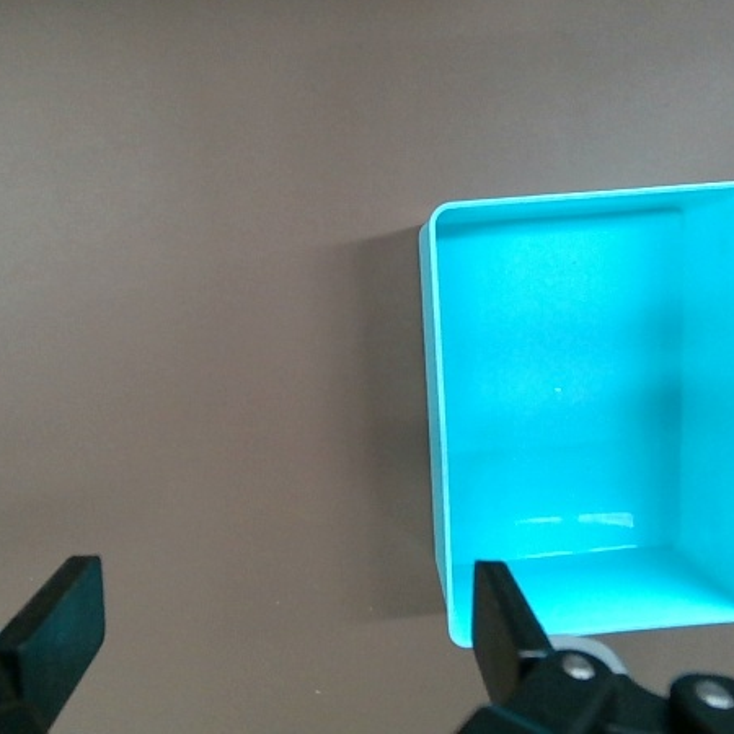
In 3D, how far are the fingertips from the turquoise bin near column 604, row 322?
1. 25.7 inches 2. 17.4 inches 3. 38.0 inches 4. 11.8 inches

2.

